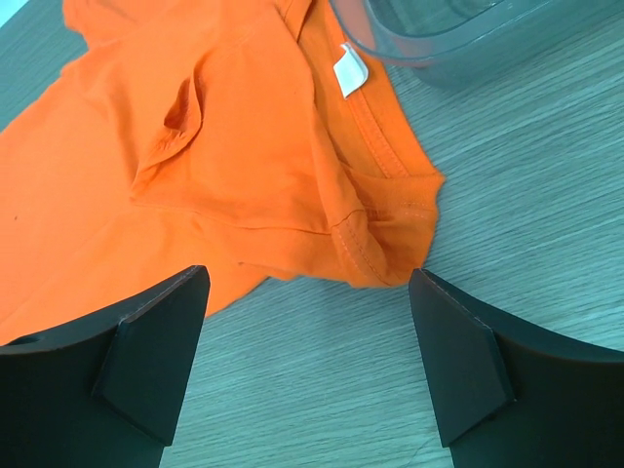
depth from camera for the surface at <128, 88>
[1] 0.68 meters [2] 0.35 meters
=> 2
Could you estimate how far the surface at <206, 333> is from the camera?
[1] 0.04 meters [2] 0.08 meters [3] 0.15 meters [4] 0.28 meters
=> 4
Which has the lower depth value, the surface at <510, 245> or the surface at <111, 388>?
[1] the surface at <111, 388> [2] the surface at <510, 245>
=> 1
Please compute the straight-line distance between the surface at <455, 362> and the surface at <114, 161>.
[1] 0.35 meters [2] 0.20 meters
=> 1
i need the depth for the surface at <455, 362>
[1] 0.22 meters [2] 0.46 meters [3] 0.10 meters [4] 0.05 meters
=> 3
